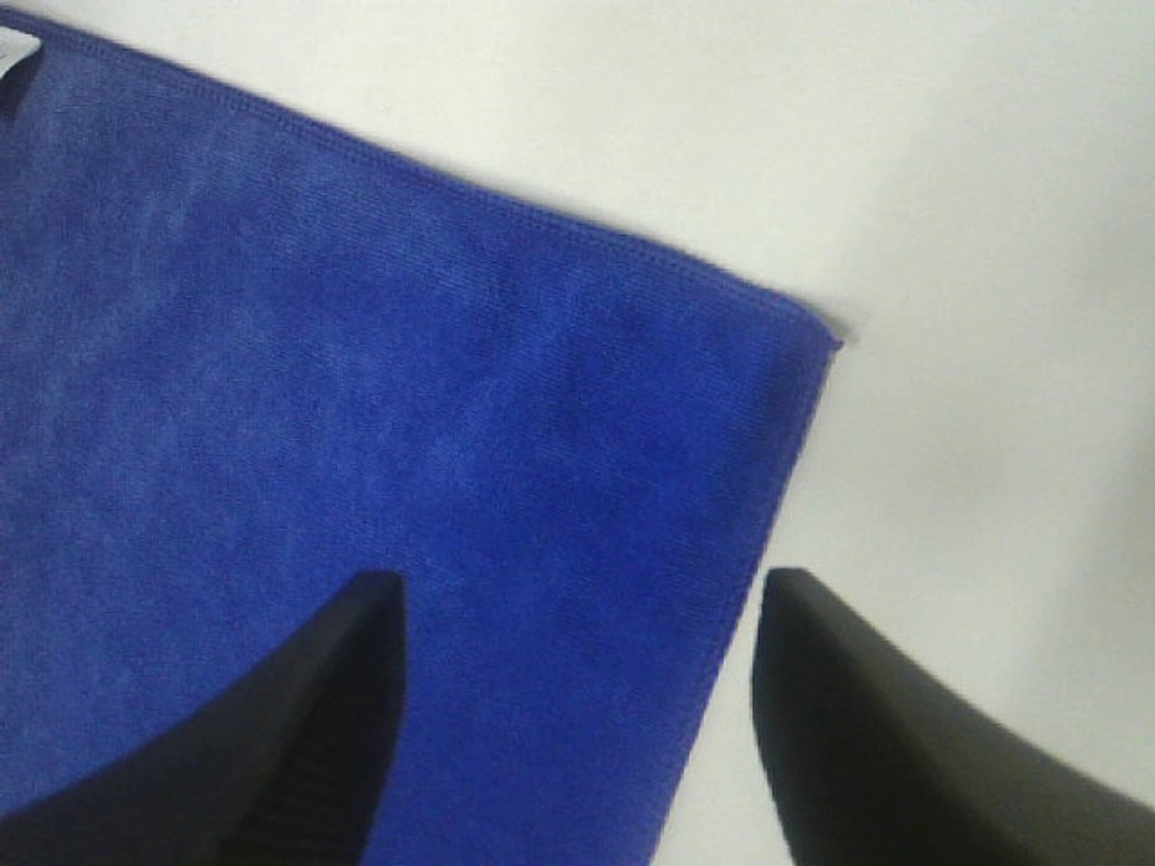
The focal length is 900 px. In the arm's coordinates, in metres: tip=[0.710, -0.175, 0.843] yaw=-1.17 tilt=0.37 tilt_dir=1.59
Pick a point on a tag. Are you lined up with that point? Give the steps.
Tag: at (18, 46)
Where the gripper would land: (719, 439)
Gap right in the image ≈ -0.217 m
Gap up in the image ≈ 0.097 m
Image right, in the arm's axes = (cos(yaw), sin(yaw)) = (cos(-1.17), sin(-1.17)) = (0.390, -0.921)
Image up, in the arm's axes = (-sin(yaw), cos(yaw)) = (0.921, 0.390)
Move = gap right × image right + gap up × image up = -0.217 × (0.390, -0.921) + 0.097 × (0.921, 0.390) = (0.005, 0.238) m
New position = tip + move = (0.710, -0.175) + (0.005, 0.238) = (0.715, 0.063) m
Length of the move = √(0.005² + 0.238²) = 0.238 m
Lined up (within 0.02 m)? 0.238 ≥ 0.02, so no
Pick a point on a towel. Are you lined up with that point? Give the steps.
Towel: at (302, 359)
Where the gripper would land: (719, 439)
Gap right in the image ≈ -0.120 m
Gap up in the image ≈ 0.009 m
Image right, in the arm's axes = (cos(yaw), sin(yaw)) = (cos(-1.17), sin(-1.17)) = (0.390, -0.921)
Image up, in the arm's axes = (-sin(yaw), cos(yaw)) = (0.921, 0.390)
Move = gap right × image right + gap up × image up = -0.120 × (0.390, -0.921) + 0.009 × (0.921, 0.390) = (-0.039, 0.114) m
New position = tip + move = (0.710, -0.175) + (-0.039, 0.114) = (0.671, -0.061) m
Length of the move = √((-0.039)² + 0.114²) = 0.120 m
Lined up (within 0.02 m)? 0.120 ≥ 0.02, so no
